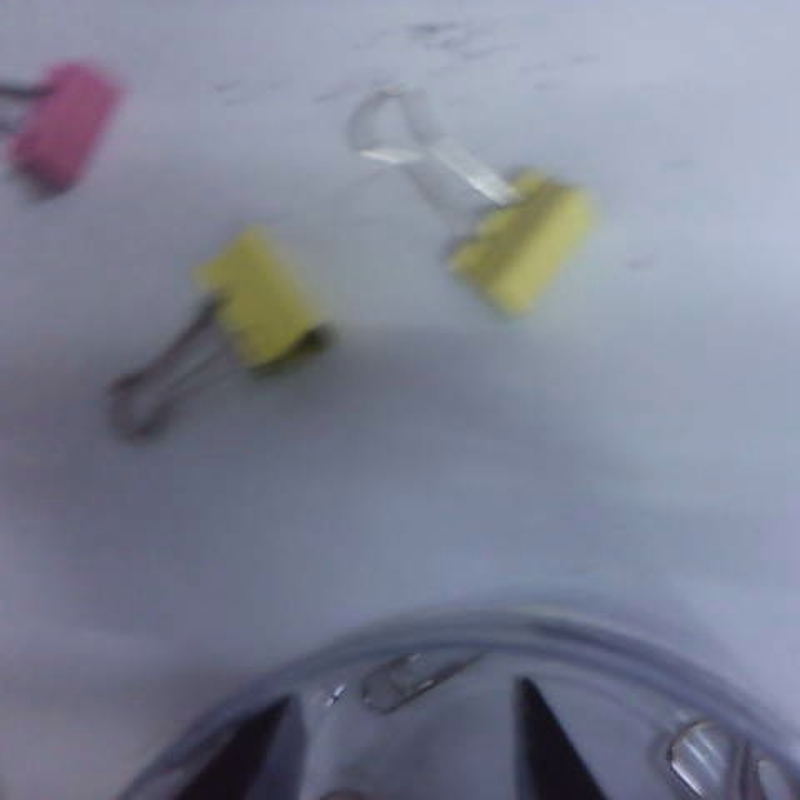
Of the pink clip at <64, 124> and the yellow clip at <524, 242>, which one is farther from the camera? Answer in a sentence.
The pink clip is the farther one.
Please tell me how long the yellow clip at <524, 242> is. Answer in a sentence.
I'd say 2.5 centimeters.
I need the length of the pink clip at <64, 124>. Answer in a sentence.
It's about 2.7 centimeters long.
